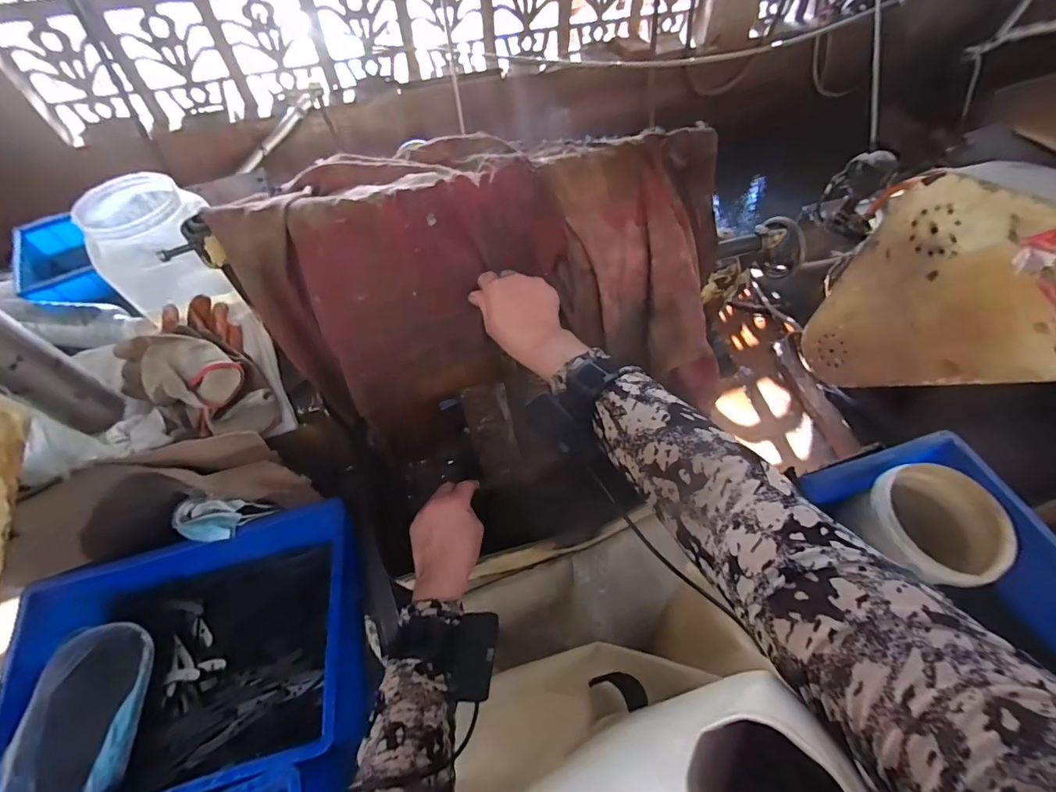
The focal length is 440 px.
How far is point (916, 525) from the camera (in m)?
0.584
